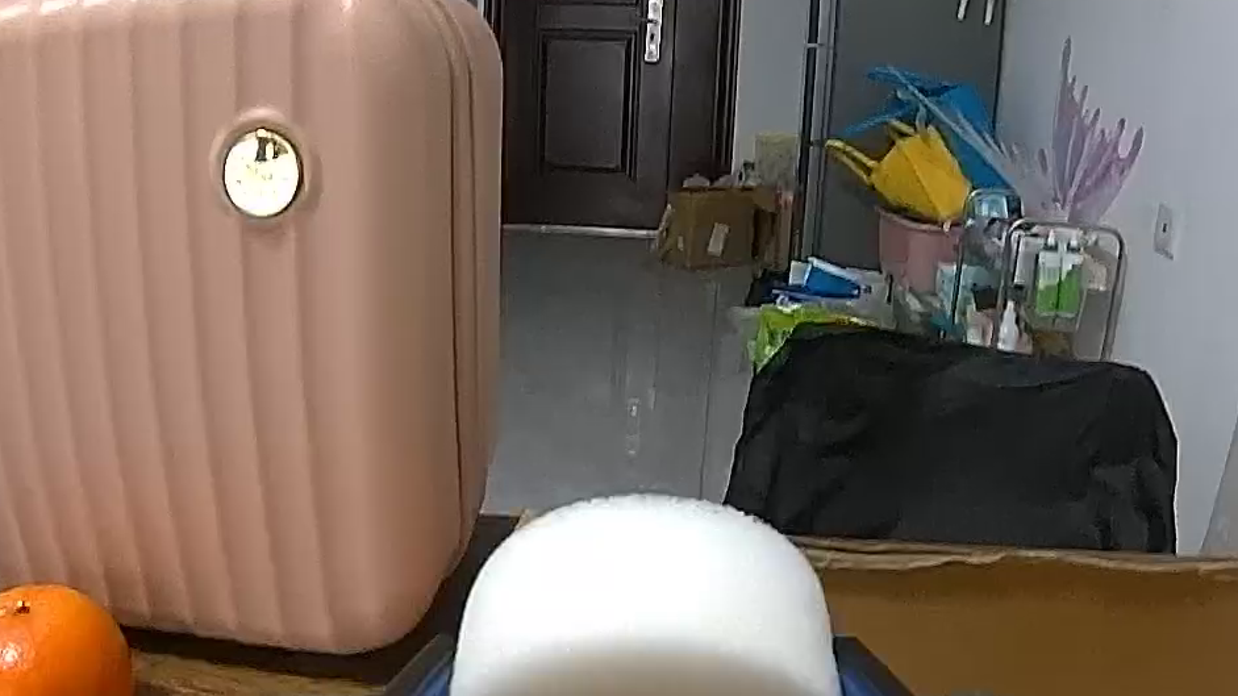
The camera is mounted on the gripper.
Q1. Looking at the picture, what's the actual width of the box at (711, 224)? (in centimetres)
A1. 41.0

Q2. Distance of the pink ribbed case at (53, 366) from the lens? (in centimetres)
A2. 28.3

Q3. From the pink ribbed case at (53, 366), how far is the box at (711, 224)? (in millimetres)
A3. 3891

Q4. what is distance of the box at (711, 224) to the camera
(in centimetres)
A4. 406.6

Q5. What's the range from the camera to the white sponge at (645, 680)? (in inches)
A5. 4.7

